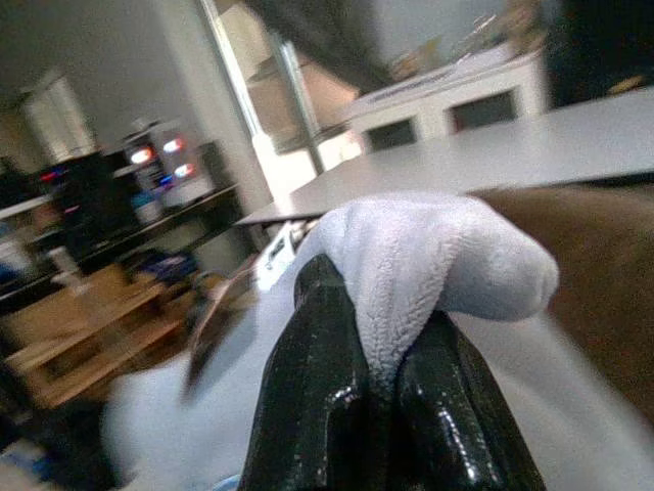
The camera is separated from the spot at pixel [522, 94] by 111 centimeters.
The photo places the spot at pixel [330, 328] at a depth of 6 centimeters.
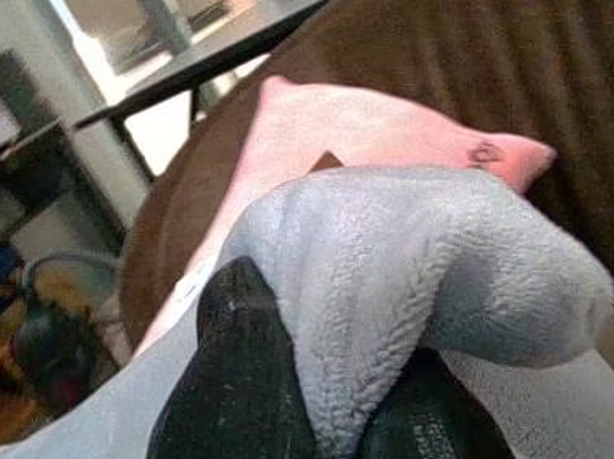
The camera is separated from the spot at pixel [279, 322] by 7 centimeters.
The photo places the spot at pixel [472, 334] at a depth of 7 centimeters.
